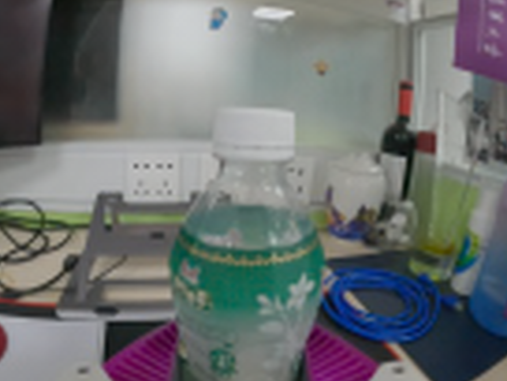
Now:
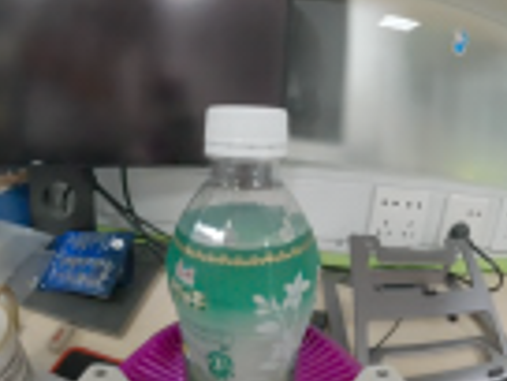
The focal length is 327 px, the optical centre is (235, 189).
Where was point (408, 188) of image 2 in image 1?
[158, 152]
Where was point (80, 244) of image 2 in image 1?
out of view
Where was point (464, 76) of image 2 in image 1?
[220, 50]
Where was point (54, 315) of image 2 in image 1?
out of view
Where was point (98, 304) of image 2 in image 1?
out of view
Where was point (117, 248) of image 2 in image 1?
out of view
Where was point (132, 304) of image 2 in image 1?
out of view
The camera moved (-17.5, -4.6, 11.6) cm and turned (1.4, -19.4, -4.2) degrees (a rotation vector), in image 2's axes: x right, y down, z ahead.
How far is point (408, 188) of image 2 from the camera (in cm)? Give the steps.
In image 1: (158, 152)
Lens distortion: too large to triangulate
Estimated depth ≈ 39.3 cm
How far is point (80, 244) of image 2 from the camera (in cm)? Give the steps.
In image 1: out of view, so can't triangulate
Estimated depth ≈ 37.2 cm
